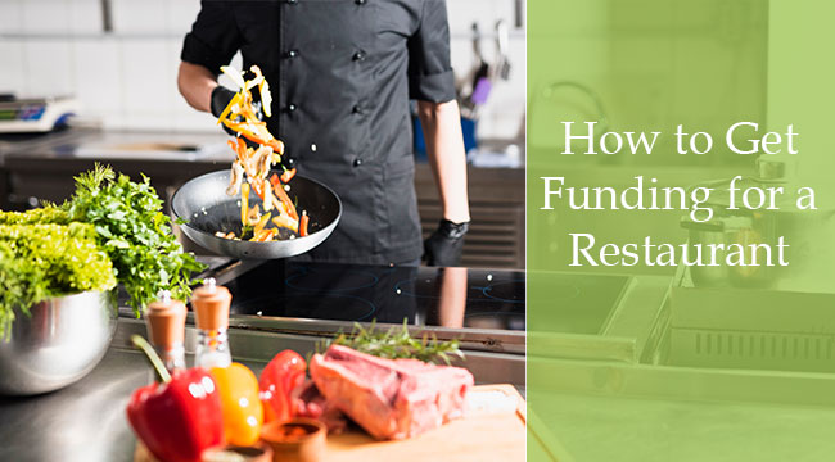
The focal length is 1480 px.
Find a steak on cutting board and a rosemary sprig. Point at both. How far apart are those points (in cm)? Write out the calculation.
Steak on cutting board: at (391, 392), depth ≈ 176.8 cm
Rosemary sprig: at (396, 344), depth ≈ 189.1 cm
Gap in the image plane ≈ 4.8 cm
Depth gap = 189.1 - 176.8 = 12.3 cm
Total distance = sqrt(gap in the image plane^2 + depth gap^2) = sqrt(4.8^2 + 12.3^2) = 13.2 cm
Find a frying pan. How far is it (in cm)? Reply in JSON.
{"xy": [226, 216], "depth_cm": 247.7}
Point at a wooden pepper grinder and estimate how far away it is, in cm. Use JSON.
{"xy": [212, 325], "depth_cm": 181.7}
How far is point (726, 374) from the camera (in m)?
2.00
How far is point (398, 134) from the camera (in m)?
3.17
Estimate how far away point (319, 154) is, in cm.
307.8
